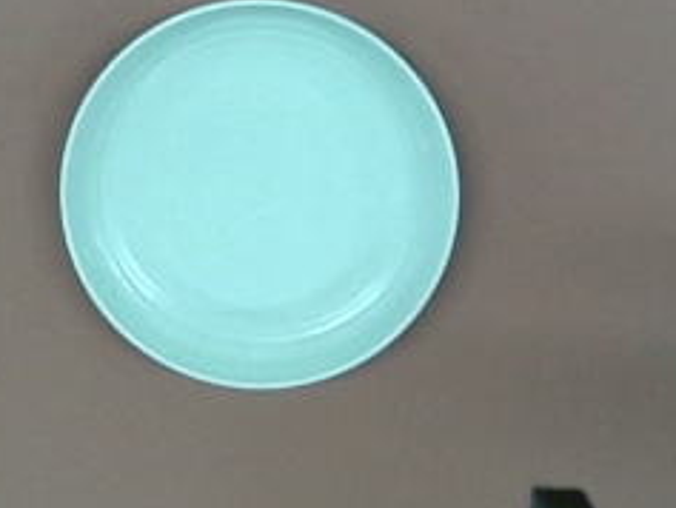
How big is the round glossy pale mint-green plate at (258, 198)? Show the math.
Physical size ~ 19.8 cm
Opposite edges: (61, 194), (457, 194)
Size in pixels = 457 - 61 = 396 px
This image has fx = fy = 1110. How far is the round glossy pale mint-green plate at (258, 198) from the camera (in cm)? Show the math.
Depth = focal length * physical size / size in pixels = 1110 * 19.8 / 396 = 55.5 cm
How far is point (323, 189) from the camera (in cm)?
56.7
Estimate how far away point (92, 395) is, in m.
0.594
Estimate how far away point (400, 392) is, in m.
0.588
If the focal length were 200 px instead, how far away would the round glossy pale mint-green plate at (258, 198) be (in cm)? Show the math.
Depth = focal length * physical size / size in pixels = 200 * 19.8 / 396 = 10.0 cm
